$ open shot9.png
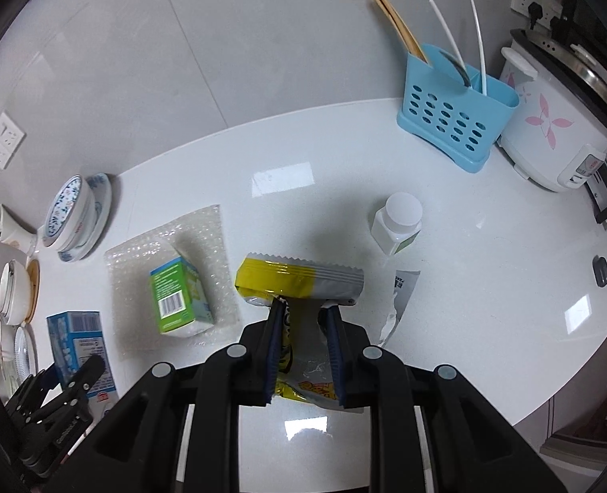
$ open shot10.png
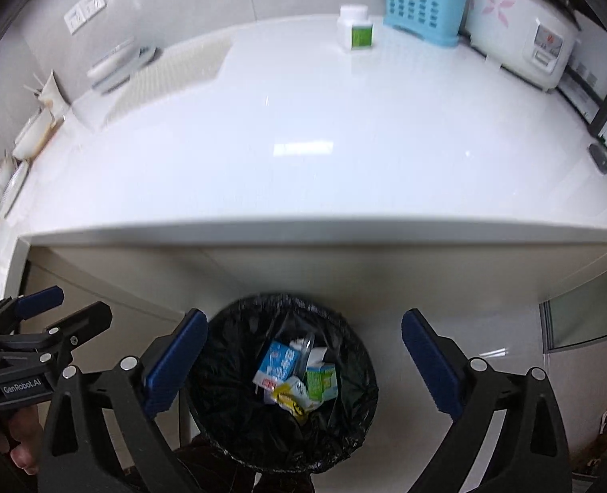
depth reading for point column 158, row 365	6.7 cm.
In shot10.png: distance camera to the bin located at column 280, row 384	45.3 cm.
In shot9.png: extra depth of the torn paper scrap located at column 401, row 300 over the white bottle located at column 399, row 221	3.7 cm.
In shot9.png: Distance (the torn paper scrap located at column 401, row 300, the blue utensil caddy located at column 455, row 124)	24.2 cm.
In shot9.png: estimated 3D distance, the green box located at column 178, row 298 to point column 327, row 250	17.1 cm.
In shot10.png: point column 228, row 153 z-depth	18.4 cm.
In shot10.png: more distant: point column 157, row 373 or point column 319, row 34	Point column 319, row 34.
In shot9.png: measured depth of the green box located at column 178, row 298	22.6 cm.
